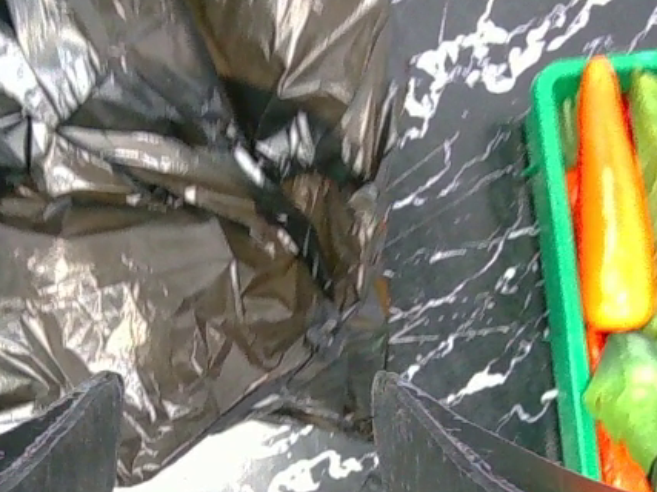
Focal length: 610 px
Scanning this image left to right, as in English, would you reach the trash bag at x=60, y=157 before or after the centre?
Before
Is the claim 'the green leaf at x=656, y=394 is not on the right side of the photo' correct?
No
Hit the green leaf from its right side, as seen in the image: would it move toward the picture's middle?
Yes
